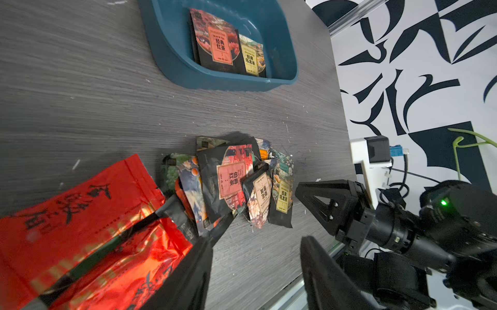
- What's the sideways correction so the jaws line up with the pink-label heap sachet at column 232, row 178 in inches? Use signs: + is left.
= 1.0
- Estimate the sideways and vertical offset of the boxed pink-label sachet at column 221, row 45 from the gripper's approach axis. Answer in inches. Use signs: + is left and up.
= [1.8, 4.0]
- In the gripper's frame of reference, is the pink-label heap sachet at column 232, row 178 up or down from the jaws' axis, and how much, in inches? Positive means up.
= -1.7
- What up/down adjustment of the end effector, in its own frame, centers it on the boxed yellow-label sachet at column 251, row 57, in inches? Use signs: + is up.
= 3.4
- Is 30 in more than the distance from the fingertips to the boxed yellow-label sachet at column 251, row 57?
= Yes.
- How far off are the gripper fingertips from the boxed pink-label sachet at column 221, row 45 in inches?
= 10.5
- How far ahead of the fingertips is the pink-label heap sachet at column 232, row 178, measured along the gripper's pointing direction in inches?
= 4.8
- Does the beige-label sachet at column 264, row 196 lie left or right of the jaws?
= right
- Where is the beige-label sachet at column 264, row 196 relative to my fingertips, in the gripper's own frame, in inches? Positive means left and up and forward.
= [-0.8, -3.6, 5.7]
